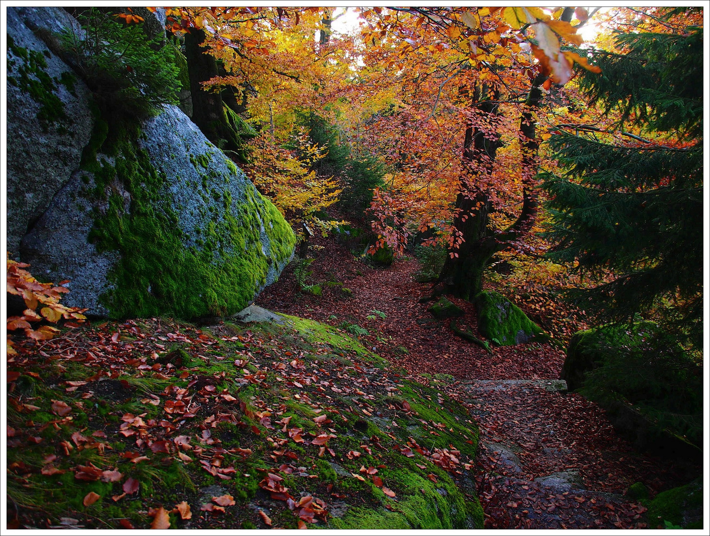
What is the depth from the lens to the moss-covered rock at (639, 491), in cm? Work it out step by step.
Edges: (626, 493), (648, 493)
True size across the line of sight ≈ 23.5 cm
Size in pixels = 648 - 626 = 22 px
Focal length ≈ 360 px
Depth = focal length × true size / size in pixels = 360 × 23.5 / 22 = 384.5 cm
